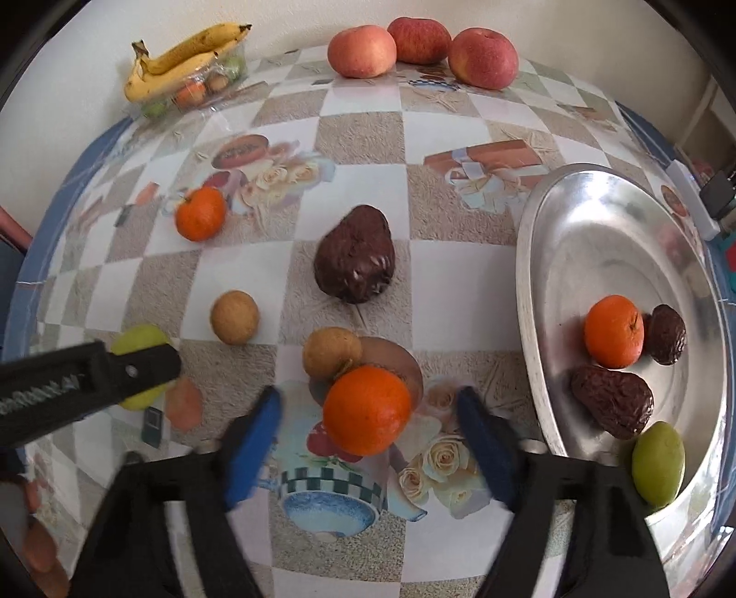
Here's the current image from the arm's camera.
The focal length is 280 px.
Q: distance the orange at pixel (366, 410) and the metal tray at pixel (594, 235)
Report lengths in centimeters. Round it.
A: A string stretched from the orange at pixel (366, 410) to the metal tray at pixel (594, 235) would measure 19 centimeters.
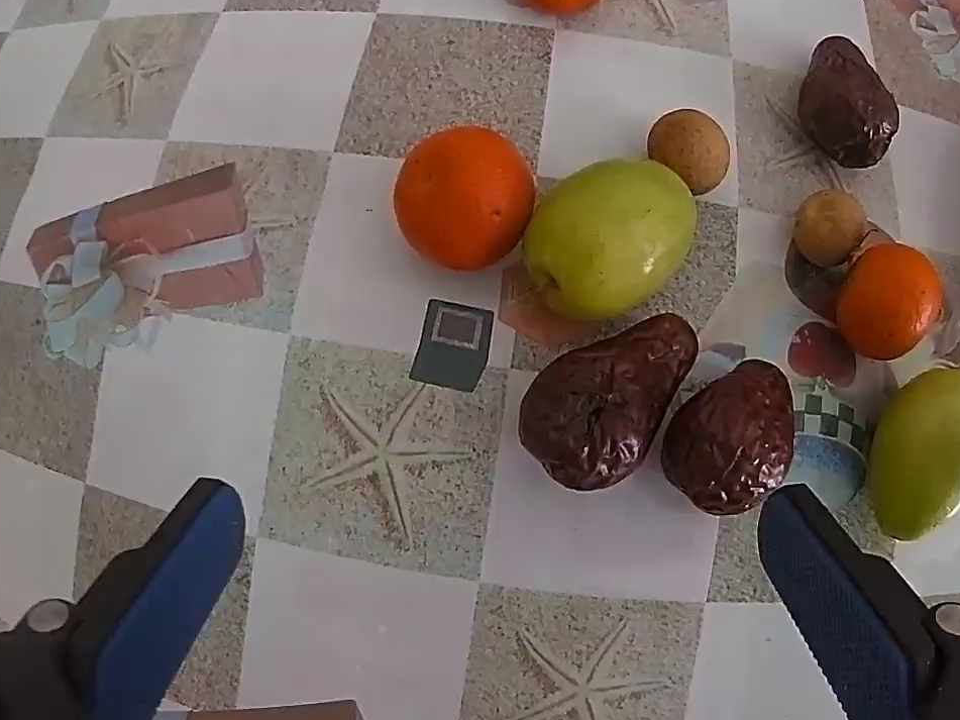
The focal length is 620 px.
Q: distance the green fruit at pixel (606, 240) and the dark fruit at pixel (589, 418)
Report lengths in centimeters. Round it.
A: A string stretched from the green fruit at pixel (606, 240) to the dark fruit at pixel (589, 418) would measure 4 centimeters.
